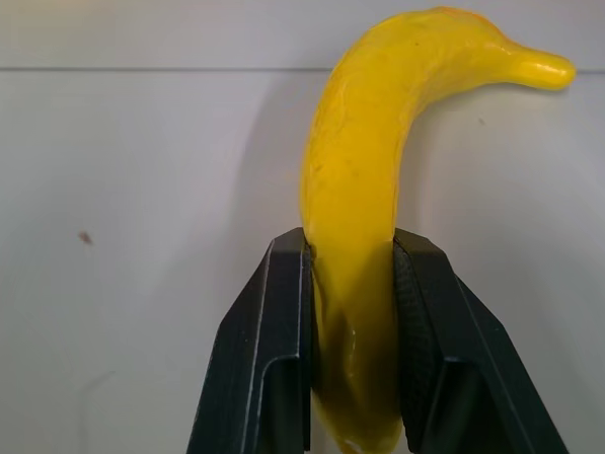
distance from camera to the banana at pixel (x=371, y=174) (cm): 8.6
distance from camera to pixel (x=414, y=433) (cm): 6.6
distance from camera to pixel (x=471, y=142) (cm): 14.3
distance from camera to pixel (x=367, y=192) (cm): 8.5
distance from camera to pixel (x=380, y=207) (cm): 8.4
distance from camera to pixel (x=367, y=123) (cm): 9.0
